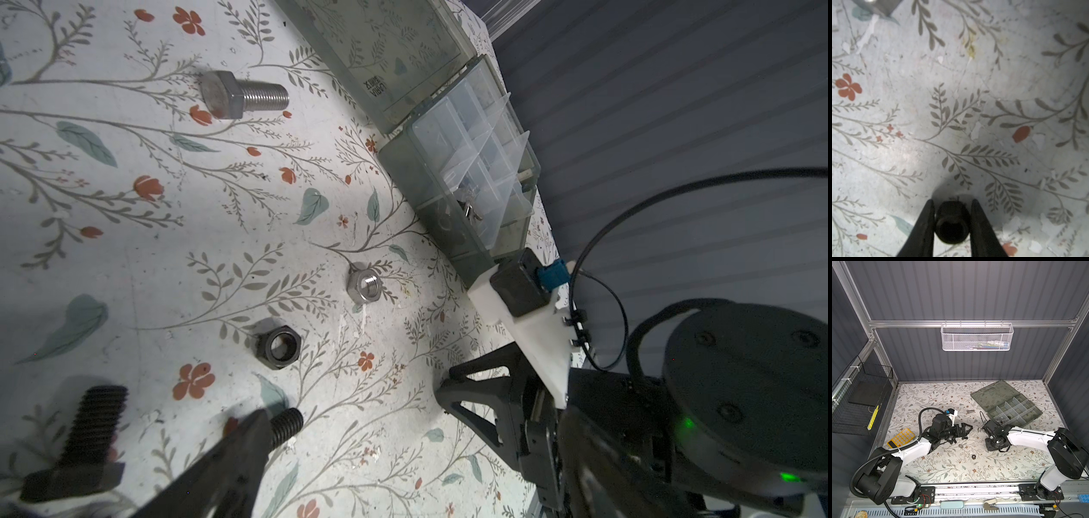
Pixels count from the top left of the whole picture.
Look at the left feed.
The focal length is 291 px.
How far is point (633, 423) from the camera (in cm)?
17.4
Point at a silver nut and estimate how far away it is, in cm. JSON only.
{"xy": [365, 285], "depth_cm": 22.0}
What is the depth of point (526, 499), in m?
0.327
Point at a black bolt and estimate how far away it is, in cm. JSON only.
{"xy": [85, 439], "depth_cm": 10.6}
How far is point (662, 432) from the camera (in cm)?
16.6
